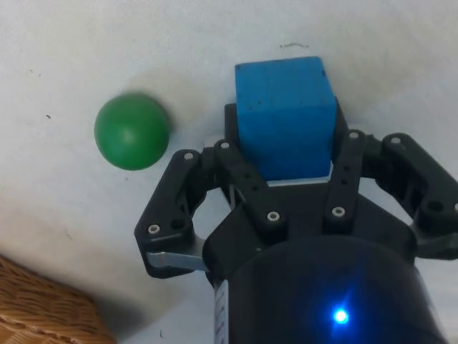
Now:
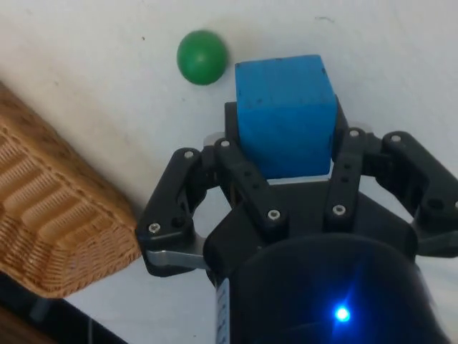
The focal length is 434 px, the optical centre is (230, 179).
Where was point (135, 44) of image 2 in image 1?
[40, 125]
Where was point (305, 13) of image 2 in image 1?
[264, 43]
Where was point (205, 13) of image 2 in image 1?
[123, 69]
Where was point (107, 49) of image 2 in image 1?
[5, 137]
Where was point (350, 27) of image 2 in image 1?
[330, 49]
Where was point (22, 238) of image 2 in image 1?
out of view
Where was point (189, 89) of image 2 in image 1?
hidden
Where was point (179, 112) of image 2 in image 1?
[125, 193]
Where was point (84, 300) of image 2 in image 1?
out of view
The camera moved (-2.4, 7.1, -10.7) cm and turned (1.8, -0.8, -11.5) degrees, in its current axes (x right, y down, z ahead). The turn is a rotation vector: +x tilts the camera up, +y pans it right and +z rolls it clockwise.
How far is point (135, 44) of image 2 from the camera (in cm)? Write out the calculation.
Match in image 1: (40, 125)
Lens distortion: small
Without the rotation = (40, 125) rotated by (-1.8, 0.8, 11.5) degrees = (61, 103)
Parallax in x = 61 − 135 = -74 px
Pixels from centre = 61 − 230 = -169 px
Depth = (focal length × move right − pixels from centre × move ahead) / parallax = (434 × (-2.4) − (-169) × (-10.7)) / (-74) = (-1041.6 − 1808.3) / (-74) = -2849.9 / (-74) = 38.5 cm
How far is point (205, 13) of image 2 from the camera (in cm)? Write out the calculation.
Match in image 1: (123, 69)
Lens distortion: small
Without the rotation = (123, 69) rotated by (-1.8, 0.8, 11.5) degrees = (153, 65)
Parallax in x = 153 − 205 = -52 px
Pixels from centre = 153 − 230 = -77 px
Depth = (focal length × move right − pixels from centre × move ahead) / parallax = (434 × (-2.4) − (-77) × (-10.7)) / (-52) = (-1041.6 − 823.9) / (-52) = -1865.5 / (-52) = 35.9 cm
